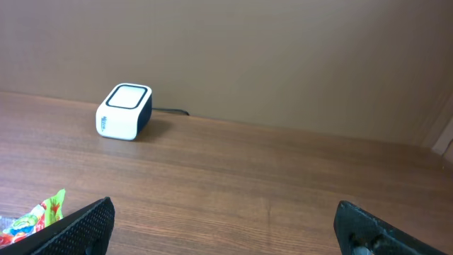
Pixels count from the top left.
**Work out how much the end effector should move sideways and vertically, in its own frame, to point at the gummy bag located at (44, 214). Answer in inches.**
Shift 8.3 in left and 5.2 in down.

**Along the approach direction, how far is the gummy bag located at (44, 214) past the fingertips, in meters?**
0.125 m.

